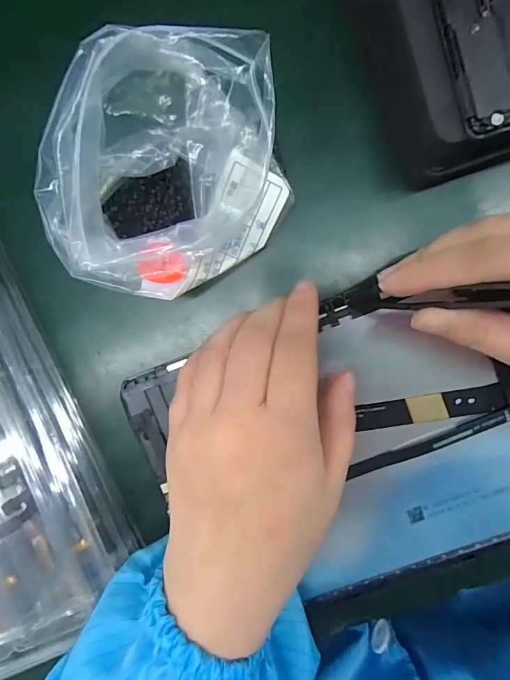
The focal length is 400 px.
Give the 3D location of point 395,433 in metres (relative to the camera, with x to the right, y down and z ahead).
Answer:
(0.073, 0.048, 0.207)

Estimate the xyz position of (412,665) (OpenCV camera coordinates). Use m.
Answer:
(0.088, 0.181, 0.222)

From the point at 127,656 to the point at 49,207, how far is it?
19.4 cm

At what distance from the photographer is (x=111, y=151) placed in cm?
20.3

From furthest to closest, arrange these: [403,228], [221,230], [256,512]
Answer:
[403,228]
[221,230]
[256,512]

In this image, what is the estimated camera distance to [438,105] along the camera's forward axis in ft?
0.554

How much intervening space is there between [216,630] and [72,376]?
0.157 m

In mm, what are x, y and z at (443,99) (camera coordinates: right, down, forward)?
(80, -101, 168)

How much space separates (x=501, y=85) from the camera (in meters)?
0.161

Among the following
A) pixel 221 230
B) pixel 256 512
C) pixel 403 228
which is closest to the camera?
pixel 256 512

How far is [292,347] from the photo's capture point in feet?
0.548

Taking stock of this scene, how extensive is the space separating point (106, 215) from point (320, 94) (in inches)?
5.44

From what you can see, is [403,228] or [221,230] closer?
[221,230]

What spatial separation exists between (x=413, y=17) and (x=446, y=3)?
13 millimetres

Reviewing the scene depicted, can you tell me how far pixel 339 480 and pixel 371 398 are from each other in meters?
0.050

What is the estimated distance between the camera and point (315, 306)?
180 mm

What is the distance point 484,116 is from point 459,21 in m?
0.040

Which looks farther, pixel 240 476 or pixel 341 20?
pixel 341 20

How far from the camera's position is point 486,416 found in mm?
199

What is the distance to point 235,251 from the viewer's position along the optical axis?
211 millimetres

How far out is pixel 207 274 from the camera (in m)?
0.205

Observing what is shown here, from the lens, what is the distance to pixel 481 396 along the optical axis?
201 mm

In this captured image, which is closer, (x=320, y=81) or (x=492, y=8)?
(x=492, y=8)
